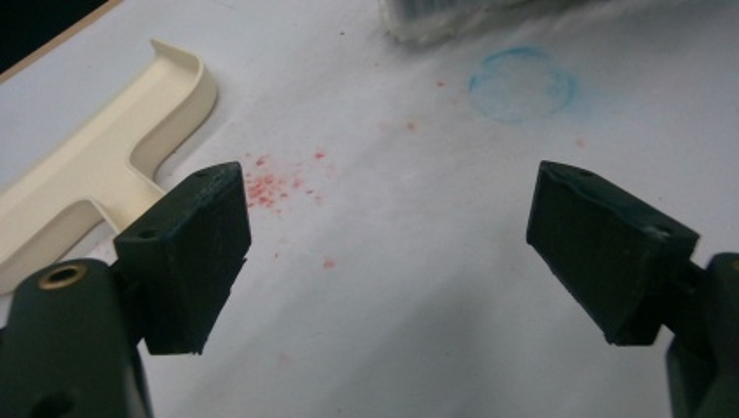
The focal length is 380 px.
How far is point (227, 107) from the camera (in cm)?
22.5
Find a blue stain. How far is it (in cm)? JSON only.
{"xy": [522, 87], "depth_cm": 17.2}
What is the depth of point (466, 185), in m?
0.153
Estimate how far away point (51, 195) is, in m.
0.225
